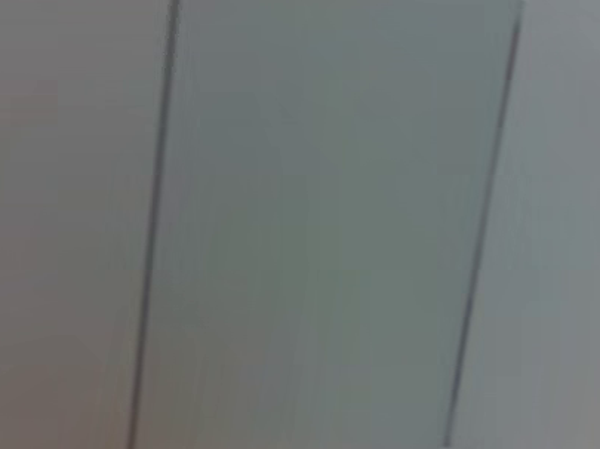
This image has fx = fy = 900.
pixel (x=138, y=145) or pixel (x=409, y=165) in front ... pixel (x=138, y=145)
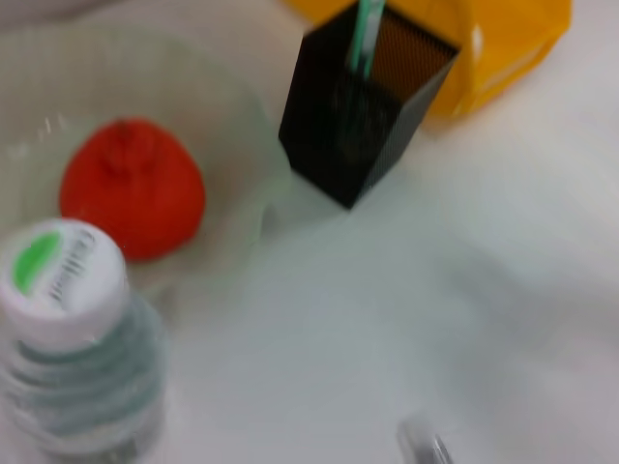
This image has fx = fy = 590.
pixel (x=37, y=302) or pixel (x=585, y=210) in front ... pixel (x=37, y=302)
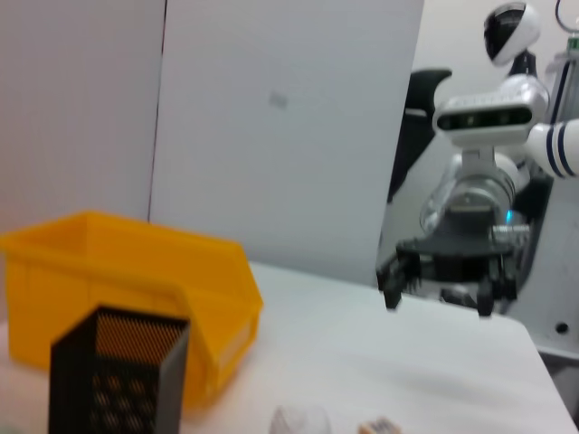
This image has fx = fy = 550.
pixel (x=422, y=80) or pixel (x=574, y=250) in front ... pixel (x=574, y=250)
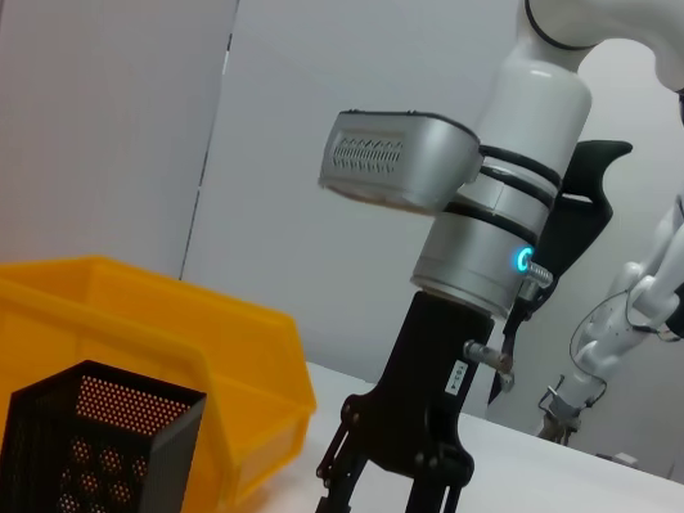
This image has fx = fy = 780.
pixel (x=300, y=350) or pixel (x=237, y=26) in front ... pixel (x=300, y=350)
